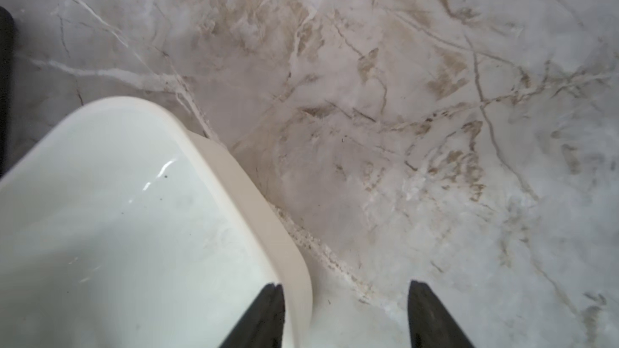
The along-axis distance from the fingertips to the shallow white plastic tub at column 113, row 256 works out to 0.08 m.
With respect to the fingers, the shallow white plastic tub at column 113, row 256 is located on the left.
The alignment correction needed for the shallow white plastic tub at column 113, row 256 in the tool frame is 0.16 m left and 0.07 m down.
